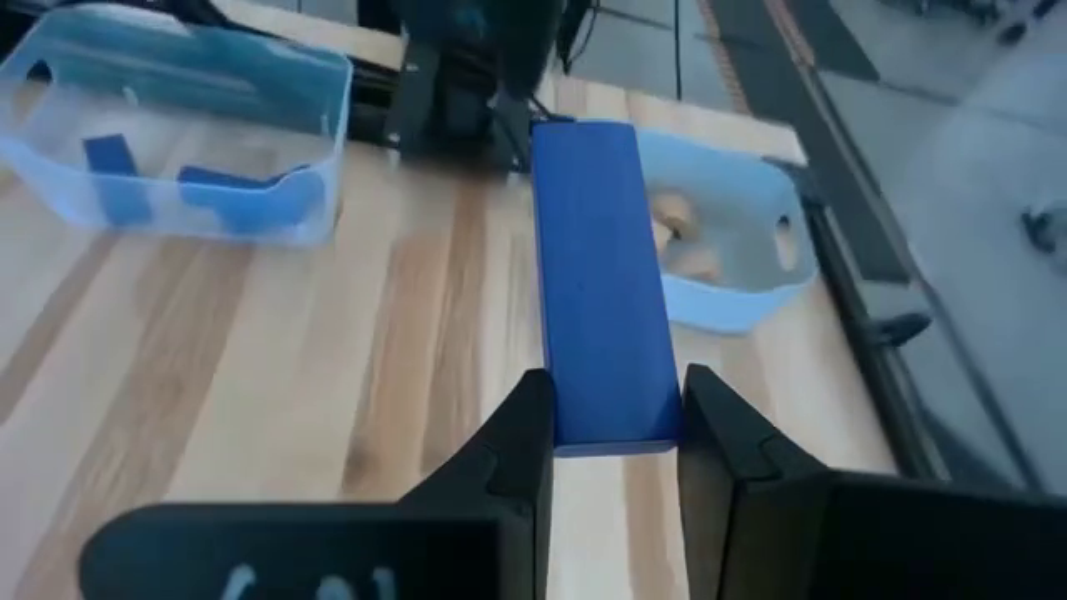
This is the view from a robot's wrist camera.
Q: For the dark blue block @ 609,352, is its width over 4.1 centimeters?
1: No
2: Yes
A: 1
